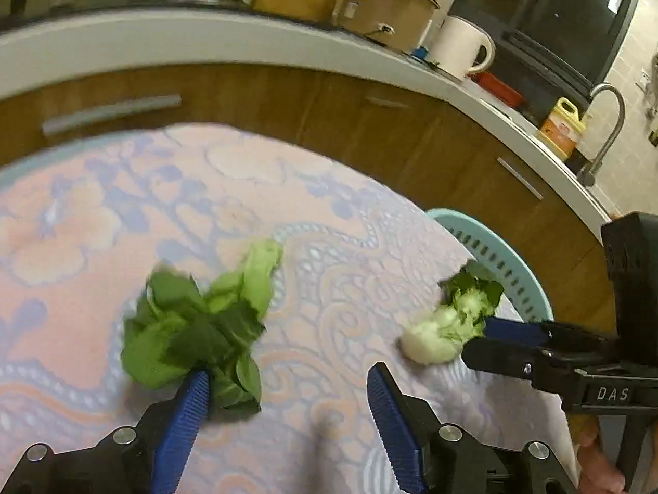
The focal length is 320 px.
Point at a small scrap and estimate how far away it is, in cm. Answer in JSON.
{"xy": [196, 327], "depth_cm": 11.5}
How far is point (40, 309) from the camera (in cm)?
12.1
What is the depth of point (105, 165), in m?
0.187
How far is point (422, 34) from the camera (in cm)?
65.9
